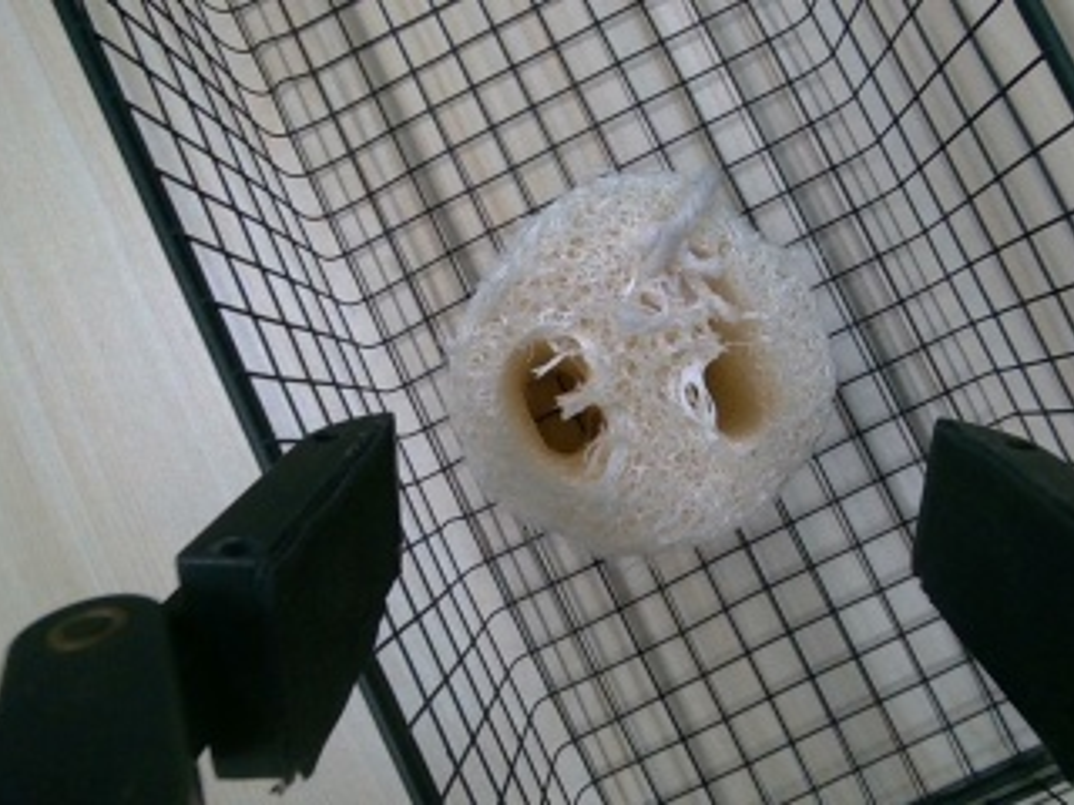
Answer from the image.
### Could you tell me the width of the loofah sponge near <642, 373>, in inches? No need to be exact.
2

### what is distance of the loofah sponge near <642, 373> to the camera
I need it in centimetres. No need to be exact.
12

